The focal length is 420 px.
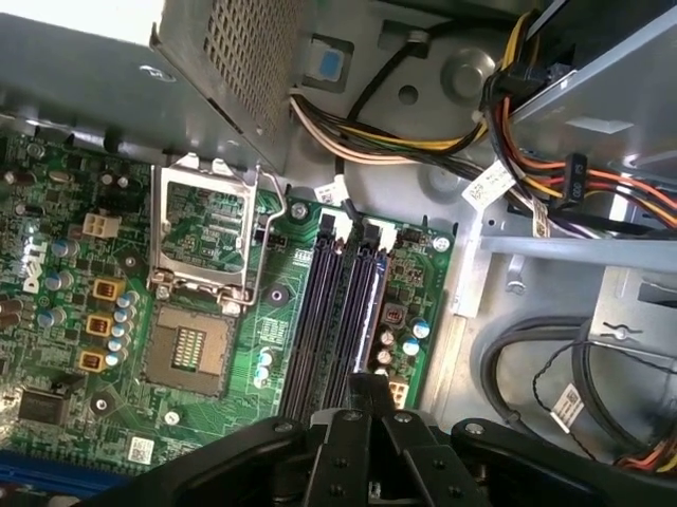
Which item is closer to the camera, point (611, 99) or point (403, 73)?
point (611, 99)

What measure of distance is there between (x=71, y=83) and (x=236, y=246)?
111 mm

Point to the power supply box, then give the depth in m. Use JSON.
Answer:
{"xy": [254, 52], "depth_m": 0.119}

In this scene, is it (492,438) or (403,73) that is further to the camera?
(403,73)

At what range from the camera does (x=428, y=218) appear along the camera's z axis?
219 millimetres

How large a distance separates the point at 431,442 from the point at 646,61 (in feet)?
0.358

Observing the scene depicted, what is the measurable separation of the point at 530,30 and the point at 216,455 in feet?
0.625

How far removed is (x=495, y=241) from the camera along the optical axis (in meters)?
0.189

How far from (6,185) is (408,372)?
221mm

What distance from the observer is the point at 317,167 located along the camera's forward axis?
216 millimetres

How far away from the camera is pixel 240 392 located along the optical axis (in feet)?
0.700

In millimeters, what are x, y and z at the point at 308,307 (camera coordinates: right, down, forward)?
(-15, 24, 205)

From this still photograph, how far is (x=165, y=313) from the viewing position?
208 millimetres

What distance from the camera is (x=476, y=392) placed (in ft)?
0.752

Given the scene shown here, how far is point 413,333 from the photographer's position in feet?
0.672

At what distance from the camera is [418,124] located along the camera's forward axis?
215 millimetres

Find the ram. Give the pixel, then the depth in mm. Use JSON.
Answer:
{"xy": [371, 305], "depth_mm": 188}

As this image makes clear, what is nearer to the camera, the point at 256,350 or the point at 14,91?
the point at 14,91

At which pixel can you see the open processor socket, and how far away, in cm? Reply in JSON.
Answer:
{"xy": [200, 348], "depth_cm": 21.1}

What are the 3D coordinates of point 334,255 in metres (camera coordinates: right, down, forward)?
(-0.002, -0.001, 0.203)
